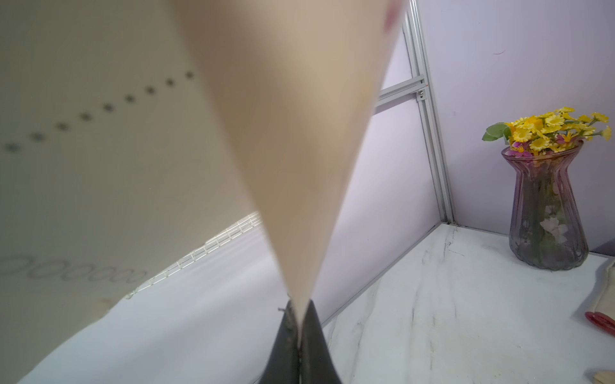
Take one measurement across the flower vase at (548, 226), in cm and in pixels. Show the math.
Real size ≈ 20.9 cm
Edges: (543, 155), (552, 270)
Size in the image = √((552 - 543)² + (270 - 155)²) = 115 px
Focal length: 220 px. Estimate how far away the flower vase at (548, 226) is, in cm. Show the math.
Distance from the camera = focal length · real size / size in the image = 220 · 20.9 / 115 = 40.0 cm
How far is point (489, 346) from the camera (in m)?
0.331
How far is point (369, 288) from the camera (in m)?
0.515
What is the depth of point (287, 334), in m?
0.074
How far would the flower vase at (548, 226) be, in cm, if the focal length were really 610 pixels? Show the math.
Distance from the camera = focal length · real size / size in the image = 610 · 20.9 / 115 = 110.9 cm
